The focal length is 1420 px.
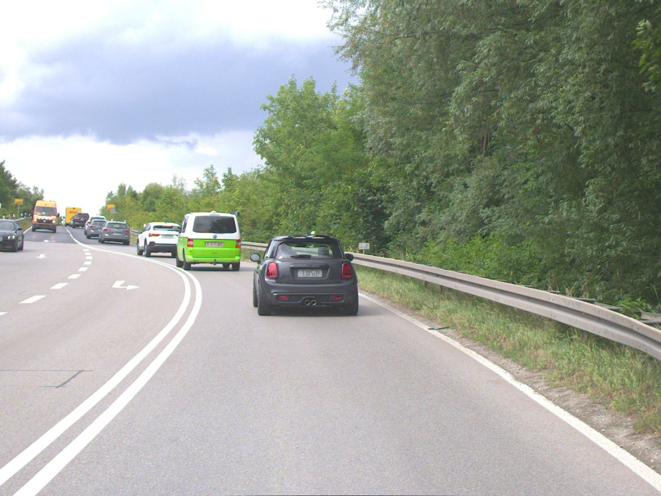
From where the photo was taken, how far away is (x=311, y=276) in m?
23.8

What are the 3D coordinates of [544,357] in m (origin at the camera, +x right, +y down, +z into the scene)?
(2.41, 1.22, 15.93)

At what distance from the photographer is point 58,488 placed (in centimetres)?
823

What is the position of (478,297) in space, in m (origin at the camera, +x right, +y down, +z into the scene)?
(2.52, 0.83, 24.14)

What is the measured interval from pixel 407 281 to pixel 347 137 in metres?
19.6

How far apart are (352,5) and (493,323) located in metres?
9.19

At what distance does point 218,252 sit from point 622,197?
26.3 metres

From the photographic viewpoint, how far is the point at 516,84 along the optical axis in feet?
73.4

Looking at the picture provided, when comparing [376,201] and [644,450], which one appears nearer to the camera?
[644,450]

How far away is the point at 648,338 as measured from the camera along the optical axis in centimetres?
1257

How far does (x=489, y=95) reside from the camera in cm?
2215

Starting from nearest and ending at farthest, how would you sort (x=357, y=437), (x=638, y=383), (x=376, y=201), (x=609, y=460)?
(x=609, y=460), (x=357, y=437), (x=638, y=383), (x=376, y=201)

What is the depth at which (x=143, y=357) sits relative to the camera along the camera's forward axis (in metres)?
16.7

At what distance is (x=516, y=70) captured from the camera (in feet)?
72.4

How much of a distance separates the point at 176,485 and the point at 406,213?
121ft

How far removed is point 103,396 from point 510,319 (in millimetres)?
8303

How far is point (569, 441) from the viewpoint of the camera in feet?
33.6

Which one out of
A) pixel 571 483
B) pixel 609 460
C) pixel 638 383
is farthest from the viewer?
pixel 638 383

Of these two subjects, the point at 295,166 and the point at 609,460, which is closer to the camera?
the point at 609,460

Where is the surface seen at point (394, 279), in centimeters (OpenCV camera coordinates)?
(160, 79, 3533)

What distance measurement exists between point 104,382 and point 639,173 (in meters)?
10.0

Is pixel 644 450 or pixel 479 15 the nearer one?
pixel 644 450

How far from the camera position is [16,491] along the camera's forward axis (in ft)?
26.8
